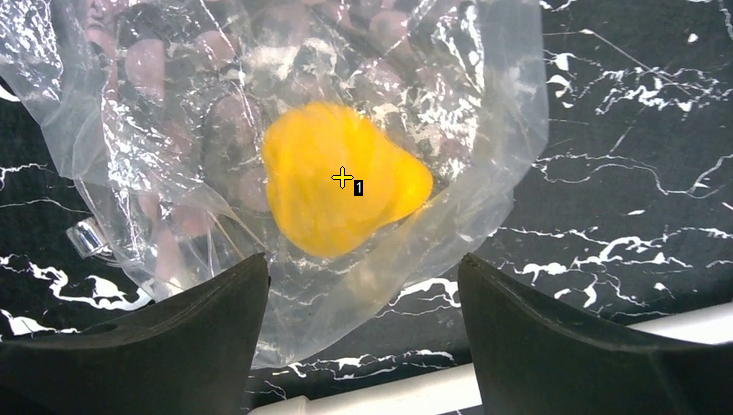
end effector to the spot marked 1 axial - 6 cm
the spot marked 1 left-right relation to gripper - left
